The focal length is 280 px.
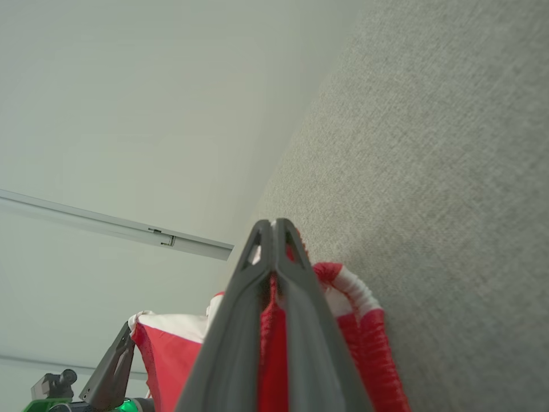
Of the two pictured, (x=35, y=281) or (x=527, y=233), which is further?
(x=35, y=281)

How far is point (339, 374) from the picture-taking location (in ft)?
0.178

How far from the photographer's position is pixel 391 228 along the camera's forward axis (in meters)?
0.118

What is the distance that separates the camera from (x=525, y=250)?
7.4cm

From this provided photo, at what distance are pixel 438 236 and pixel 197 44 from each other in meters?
0.486

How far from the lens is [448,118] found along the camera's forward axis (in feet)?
0.346

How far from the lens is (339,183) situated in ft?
0.543

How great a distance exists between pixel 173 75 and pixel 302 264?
0.499 meters

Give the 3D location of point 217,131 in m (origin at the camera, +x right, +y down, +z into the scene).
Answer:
(-0.111, -0.147, 0.557)

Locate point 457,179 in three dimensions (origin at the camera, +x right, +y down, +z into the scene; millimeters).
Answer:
(61, -9, 96)

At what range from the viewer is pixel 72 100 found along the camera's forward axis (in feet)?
1.568

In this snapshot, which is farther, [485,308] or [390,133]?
[390,133]

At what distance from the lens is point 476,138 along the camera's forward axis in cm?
9.3

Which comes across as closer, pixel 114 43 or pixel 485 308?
pixel 485 308

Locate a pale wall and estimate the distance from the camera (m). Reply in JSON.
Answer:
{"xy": [68, 86], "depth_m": 0.462}

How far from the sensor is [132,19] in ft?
1.376

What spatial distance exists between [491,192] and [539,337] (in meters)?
0.040

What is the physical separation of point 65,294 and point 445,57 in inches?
37.72
